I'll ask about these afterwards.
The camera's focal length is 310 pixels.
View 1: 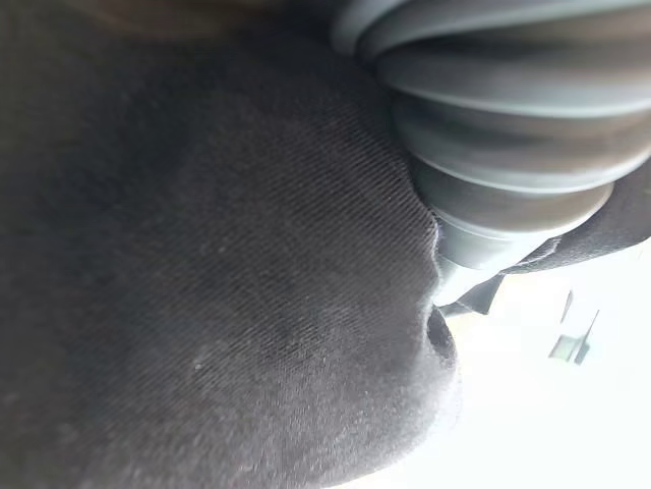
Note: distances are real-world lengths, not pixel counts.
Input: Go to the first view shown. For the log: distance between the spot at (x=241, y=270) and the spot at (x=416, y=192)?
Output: roughly 0.038 meters
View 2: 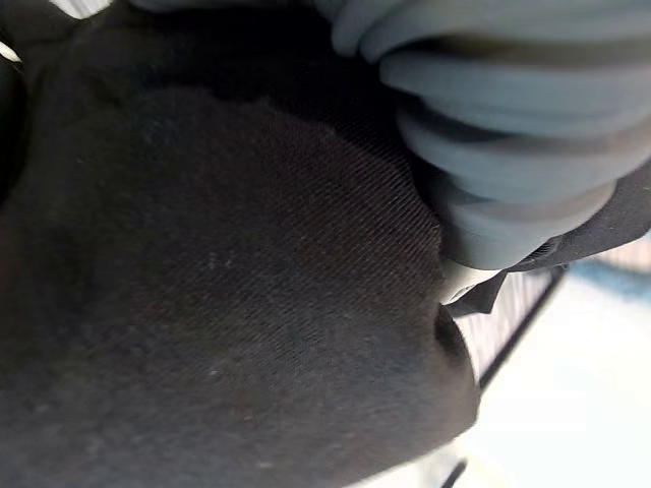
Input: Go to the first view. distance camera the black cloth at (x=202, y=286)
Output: roughly 0.057 meters
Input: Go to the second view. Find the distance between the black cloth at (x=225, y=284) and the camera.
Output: roughly 0.055 meters
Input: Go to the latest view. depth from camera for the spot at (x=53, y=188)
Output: roughly 0.062 meters
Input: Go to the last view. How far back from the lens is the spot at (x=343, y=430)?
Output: roughly 0.067 meters
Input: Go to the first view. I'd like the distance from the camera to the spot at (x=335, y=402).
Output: roughly 0.065 meters
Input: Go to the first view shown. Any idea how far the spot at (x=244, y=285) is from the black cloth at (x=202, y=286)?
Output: roughly 0.007 meters
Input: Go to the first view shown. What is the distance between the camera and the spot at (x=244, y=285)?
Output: roughly 0.058 meters
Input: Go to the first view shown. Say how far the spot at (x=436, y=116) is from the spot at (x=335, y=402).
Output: roughly 0.060 meters
